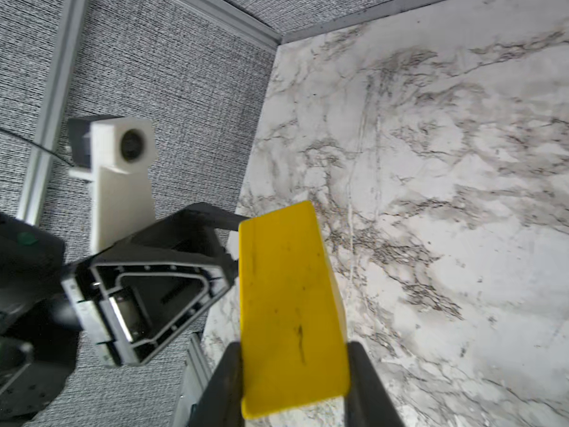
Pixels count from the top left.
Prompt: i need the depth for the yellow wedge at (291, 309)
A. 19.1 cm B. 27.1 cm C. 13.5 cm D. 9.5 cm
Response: D

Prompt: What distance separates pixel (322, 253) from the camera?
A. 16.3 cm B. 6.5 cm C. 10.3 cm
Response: C

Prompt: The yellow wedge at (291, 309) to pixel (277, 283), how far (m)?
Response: 0.009 m

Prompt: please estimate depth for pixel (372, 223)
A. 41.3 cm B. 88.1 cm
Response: A

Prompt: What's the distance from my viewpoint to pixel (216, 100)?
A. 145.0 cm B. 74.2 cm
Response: B

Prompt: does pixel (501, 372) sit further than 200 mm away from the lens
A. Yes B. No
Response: A

